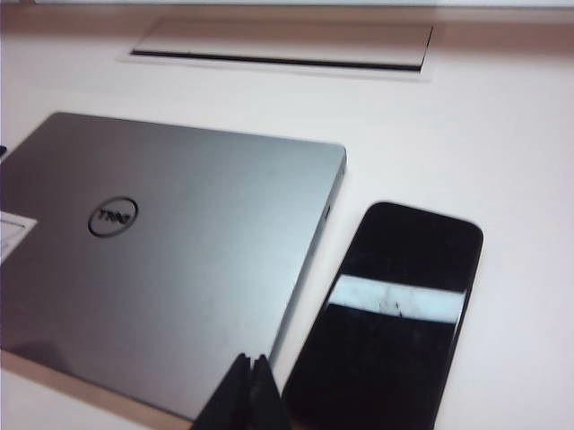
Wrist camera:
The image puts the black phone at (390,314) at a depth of 10 in.
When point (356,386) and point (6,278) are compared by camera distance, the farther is point (6,278).
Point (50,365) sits 10 in from the camera.
